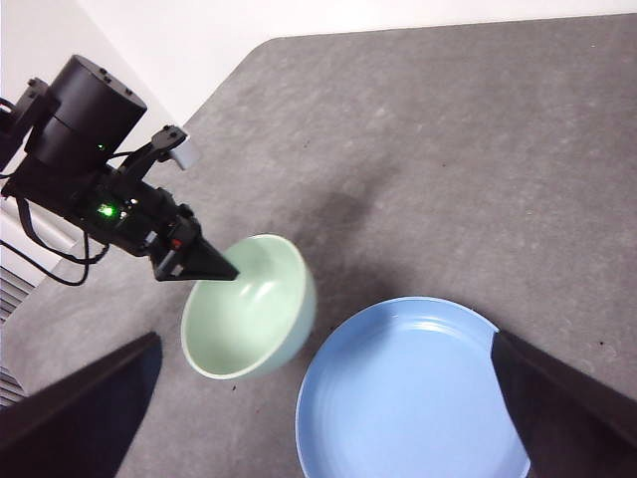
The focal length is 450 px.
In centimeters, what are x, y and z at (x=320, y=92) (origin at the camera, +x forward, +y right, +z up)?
(75.8, -0.9, 24.6)

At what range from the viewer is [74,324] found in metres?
0.649

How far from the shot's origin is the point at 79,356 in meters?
0.604

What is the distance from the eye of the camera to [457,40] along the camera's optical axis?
0.685 meters

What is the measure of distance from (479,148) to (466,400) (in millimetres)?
297

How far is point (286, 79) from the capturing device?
0.836 meters

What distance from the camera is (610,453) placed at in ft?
0.255

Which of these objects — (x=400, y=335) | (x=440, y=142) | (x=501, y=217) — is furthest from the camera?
(x=440, y=142)

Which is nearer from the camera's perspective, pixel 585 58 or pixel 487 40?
pixel 585 58

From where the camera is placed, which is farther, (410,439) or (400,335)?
(400,335)

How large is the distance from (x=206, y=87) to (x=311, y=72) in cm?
52.0

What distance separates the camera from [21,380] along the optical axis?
0.622m

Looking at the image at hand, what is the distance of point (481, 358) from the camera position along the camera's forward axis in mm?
388

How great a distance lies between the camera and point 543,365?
99mm

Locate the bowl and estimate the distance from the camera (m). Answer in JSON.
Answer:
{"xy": [249, 307], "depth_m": 0.449}

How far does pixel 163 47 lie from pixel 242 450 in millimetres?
1094

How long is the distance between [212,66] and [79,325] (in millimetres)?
753

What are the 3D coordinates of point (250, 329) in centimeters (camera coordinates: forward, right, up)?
(44.0, -7.5, -9.0)
